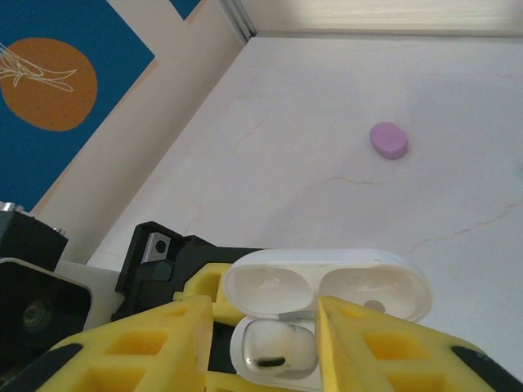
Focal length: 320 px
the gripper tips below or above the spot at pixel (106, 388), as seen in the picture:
above
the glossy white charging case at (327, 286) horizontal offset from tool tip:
right 1.8 centimetres
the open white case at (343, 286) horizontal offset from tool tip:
right 2.2 centimetres
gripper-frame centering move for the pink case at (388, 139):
right 18.0 centimetres and down 6.2 centimetres
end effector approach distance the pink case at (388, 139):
38.0 centimetres
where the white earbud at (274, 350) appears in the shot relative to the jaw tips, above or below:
below
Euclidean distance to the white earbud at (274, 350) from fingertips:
1.1 centimetres
